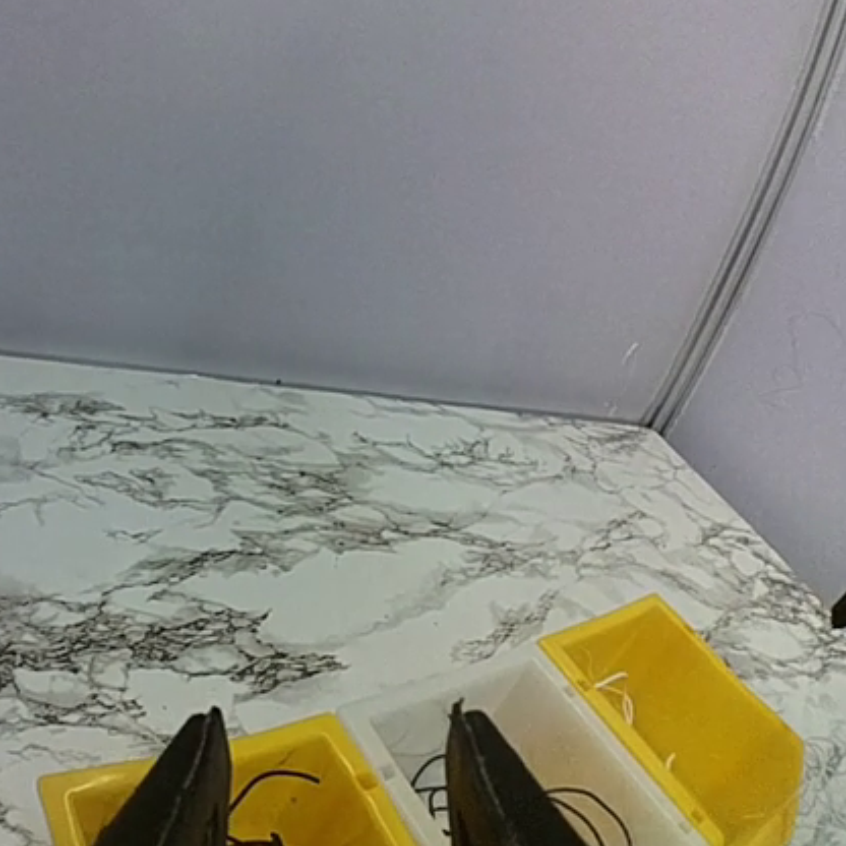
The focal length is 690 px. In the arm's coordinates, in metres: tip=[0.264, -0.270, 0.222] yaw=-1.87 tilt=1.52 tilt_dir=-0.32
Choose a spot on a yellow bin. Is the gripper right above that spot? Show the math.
Yellow bin: at (696, 729)
Where the gripper would land: below the picture
Offset right in the picture: about 0.284 m
Offset up in the picture: about 0.146 m
Picture right, in the arm's axes = (cos(yaw), sin(yaw)) = (cos(-1.87), sin(-1.87)) = (-0.295, -0.956)
Picture up, in the arm's axes = (-sin(yaw), cos(yaw)) = (0.956, -0.295)
Move = offset right * picture right + offset up * picture up = 0.284 * (-0.295, -0.956) + 0.146 * (0.956, -0.295) = (0.056, -0.315) m
New position = tip + move = (0.264, -0.270) + (0.056, -0.315) = (0.320, -0.585) m
Distance to move = sqrt(0.056^2 + (-0.315)^2) = 0.320 m
Lined up (within 0.02 m)? 0.320 >= 0.02, so no
